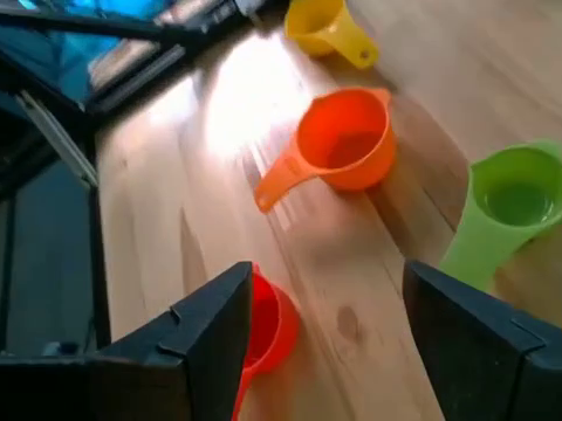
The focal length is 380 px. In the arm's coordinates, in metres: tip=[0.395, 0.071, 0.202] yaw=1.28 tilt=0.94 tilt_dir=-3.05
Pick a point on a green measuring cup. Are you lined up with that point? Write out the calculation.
Green measuring cup: pixel (521, 180)
Where the gripper would land if lowered vertically: (442, 359)
Offset right in the picture ≈ 0.080 m
Offset up in the picture ≈ 0.122 m
Picture right, in the arm's axes = (cos(yaw), sin(yaw)) = (cos(1.28), sin(1.28)) = (0.287, 0.958)
Picture up, in the arm's axes = (-sin(yaw), cos(yaw)) = (-0.958, 0.287)
Move = offset right × picture right + offset up × picture up = 0.080 × (0.287, 0.958) + 0.122 × (-0.958, 0.287) = (-0.094, 0.112) m
Target = tip + move = (0.395, 0.071) + (-0.094, 0.112) = (0.301, 0.183) m
Length of the move = √((-0.094)² + 0.112²) = 0.146 m
Lined up (within 0.02 m)? 0.146 ≥ 0.02, so no
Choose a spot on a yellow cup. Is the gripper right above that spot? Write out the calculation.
Yellow cup: pixel (324, 39)
Where the gripper would land if lowered vertically: (442, 359)
Offset right in the picture ≈ -0.057 m
Offset up in the picture ≈ 0.313 m
Picture right, in the arm's axes = (cos(yaw), sin(yaw)) = (cos(1.28), sin(1.28)) = (0.287, 0.958)
Picture up, in the arm's axes = (-sin(yaw), cos(yaw)) = (-0.958, 0.287)
Move = offset right × picture right + offset up × picture up = -0.057 × (0.287, 0.958) + 0.313 × (-0.958, 0.287) = (-0.316, 0.035) m
Target = tip + move = (0.395, 0.071) + (-0.316, 0.035) = (0.079, 0.106) m
Length of the move = √((-0.316)² + 0.035²) = 0.318 m
Lined up (within 0.02 m)? 0.318 ≥ 0.02, so no
